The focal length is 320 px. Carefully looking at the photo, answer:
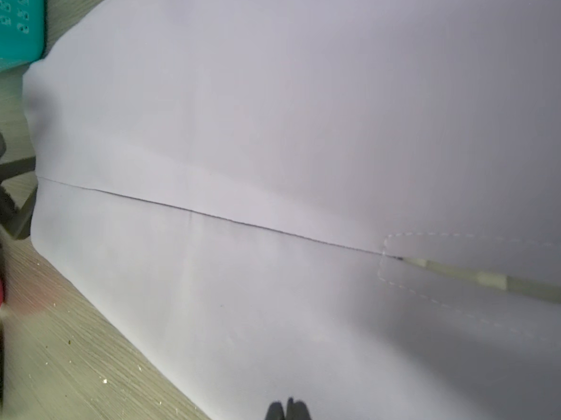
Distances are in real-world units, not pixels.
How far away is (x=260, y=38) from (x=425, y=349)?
129 millimetres

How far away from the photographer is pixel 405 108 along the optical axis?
4.09 inches

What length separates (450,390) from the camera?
0.10 metres

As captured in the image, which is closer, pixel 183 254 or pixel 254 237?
pixel 254 237

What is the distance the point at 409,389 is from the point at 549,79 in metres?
0.10

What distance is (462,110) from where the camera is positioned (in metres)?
0.10

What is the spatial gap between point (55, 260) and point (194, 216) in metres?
0.19

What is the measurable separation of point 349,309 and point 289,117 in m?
0.07

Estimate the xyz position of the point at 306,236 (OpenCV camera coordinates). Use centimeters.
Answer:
(1.0, 1.0, 12.2)

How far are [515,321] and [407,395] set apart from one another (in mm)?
42

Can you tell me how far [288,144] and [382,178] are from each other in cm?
4.0

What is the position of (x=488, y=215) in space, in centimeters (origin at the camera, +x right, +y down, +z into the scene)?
(6.1, 0.2, 9.2)

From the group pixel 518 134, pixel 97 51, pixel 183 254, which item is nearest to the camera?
pixel 518 134

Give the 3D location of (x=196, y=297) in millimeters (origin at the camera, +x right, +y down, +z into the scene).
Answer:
(-42, 42, 160)

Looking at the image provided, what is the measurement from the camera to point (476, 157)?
9.3cm

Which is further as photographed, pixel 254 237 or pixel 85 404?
pixel 85 404

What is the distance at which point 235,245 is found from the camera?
142mm

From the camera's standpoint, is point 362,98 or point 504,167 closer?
point 504,167

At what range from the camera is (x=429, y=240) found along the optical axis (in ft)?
0.33

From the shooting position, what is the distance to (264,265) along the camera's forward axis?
0.432 ft

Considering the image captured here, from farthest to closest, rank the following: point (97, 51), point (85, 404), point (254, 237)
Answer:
point (85, 404)
point (97, 51)
point (254, 237)

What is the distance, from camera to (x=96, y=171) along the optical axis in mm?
228

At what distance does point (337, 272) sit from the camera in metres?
0.11
